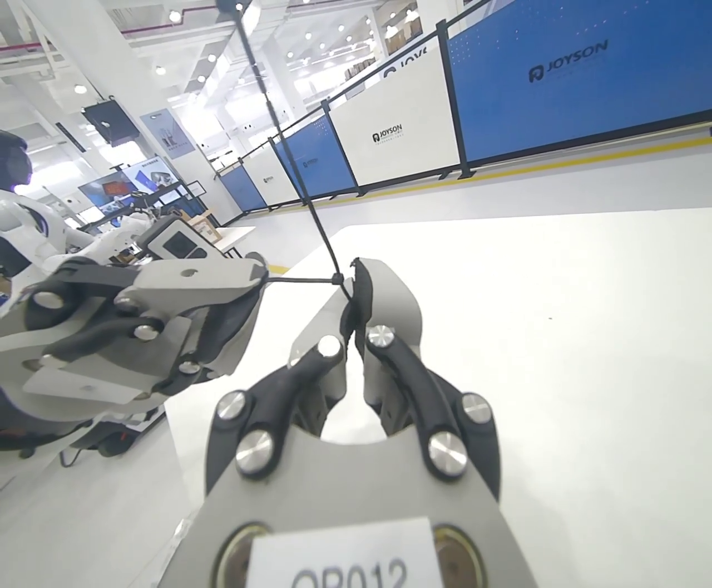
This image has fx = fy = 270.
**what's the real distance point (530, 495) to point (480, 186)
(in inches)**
87.2 in.

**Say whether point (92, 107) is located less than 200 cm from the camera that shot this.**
No.

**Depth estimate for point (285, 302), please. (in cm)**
53.6 cm.

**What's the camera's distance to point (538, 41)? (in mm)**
1586 mm.

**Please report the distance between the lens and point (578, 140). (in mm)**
1755 mm.

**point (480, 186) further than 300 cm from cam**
No.

